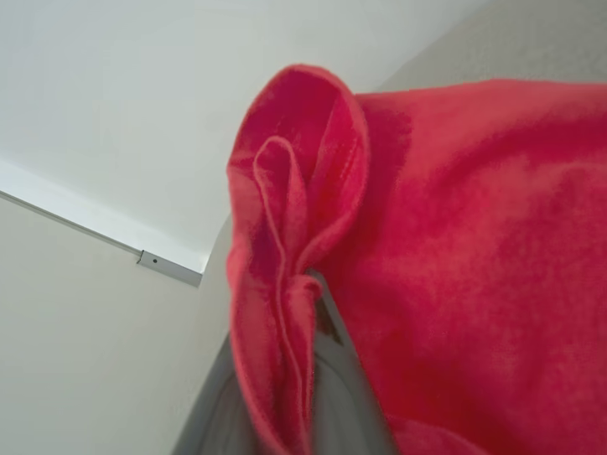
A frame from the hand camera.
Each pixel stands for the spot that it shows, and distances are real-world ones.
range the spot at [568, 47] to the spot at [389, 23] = 13 inches
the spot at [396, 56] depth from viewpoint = 22 inches
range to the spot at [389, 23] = 21 inches
